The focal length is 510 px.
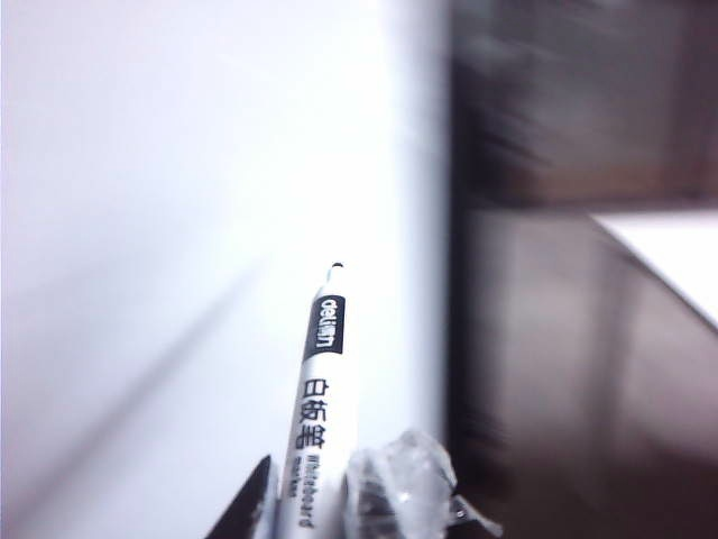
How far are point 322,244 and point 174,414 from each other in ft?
0.550

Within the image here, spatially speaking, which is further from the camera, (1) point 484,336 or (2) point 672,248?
(2) point 672,248

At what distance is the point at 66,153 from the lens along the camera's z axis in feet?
0.908

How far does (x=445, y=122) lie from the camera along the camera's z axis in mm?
287

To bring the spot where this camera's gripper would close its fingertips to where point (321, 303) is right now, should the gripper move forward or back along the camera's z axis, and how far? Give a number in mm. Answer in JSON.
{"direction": "forward", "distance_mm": 33}

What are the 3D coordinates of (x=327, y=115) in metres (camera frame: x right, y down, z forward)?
(-0.021, -0.084, 0.282)

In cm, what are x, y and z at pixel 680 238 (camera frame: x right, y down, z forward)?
(61.2, -5.7, 99.6)

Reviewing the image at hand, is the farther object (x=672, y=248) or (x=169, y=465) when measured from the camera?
(x=672, y=248)

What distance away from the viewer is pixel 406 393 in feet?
1.235

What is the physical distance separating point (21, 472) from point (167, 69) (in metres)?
0.311

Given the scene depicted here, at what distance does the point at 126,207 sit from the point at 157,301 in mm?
63

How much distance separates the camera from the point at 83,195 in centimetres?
28.7

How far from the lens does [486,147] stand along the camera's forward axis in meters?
0.289

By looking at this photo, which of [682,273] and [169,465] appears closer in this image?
[169,465]

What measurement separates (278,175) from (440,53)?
111 mm

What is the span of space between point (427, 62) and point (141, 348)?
25.0 centimetres

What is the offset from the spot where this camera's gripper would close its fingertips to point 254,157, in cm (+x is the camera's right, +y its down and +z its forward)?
(-5.4, -9.9, 19.2)

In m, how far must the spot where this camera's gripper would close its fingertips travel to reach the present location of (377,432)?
0.308

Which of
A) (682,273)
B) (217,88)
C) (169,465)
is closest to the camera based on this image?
(217,88)

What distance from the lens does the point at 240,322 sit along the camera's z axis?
33.6 centimetres

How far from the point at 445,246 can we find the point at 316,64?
13.1 cm

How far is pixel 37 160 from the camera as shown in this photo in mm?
276

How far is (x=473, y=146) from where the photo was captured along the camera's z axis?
28.5 cm

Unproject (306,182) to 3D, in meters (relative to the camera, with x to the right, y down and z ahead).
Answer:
(-0.034, -0.050, 0.298)

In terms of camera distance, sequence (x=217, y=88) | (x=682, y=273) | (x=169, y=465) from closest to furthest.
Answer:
(x=217, y=88) < (x=169, y=465) < (x=682, y=273)

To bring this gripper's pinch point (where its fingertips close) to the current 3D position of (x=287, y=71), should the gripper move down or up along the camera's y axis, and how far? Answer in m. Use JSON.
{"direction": "up", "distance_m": 0.141}

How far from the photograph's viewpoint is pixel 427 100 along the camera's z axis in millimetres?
283
